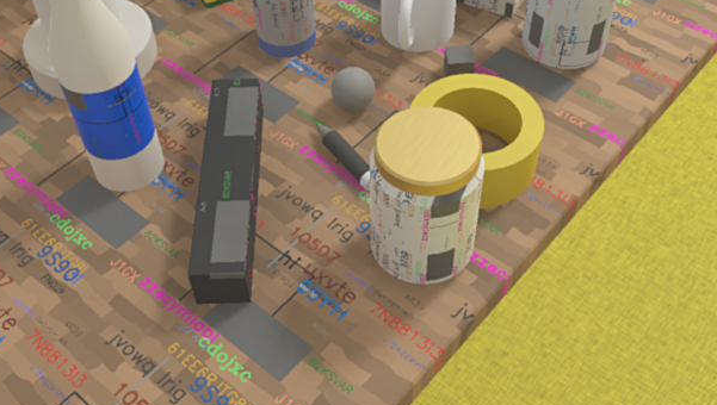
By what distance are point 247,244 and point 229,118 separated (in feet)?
0.435

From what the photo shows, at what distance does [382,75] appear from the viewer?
2.654 ft

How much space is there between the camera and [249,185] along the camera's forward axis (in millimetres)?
673

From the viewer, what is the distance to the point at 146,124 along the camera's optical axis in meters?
0.691

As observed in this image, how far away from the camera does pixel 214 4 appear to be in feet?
2.875

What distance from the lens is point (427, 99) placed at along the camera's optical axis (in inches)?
28.31

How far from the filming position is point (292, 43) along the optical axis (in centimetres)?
81.5

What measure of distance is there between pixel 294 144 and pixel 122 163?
149 millimetres

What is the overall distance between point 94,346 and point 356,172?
0.248 metres

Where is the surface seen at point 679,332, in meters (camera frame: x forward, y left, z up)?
(1.706, -0.633, -0.258)

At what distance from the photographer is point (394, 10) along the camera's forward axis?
2.629 ft

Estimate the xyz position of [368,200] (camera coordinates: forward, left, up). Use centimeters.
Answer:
(71.3, -0.8, 0.2)

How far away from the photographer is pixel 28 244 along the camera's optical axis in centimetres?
69.1

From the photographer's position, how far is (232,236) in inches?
25.27

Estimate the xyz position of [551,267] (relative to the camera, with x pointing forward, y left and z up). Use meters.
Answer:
(1.810, -0.406, -0.136)
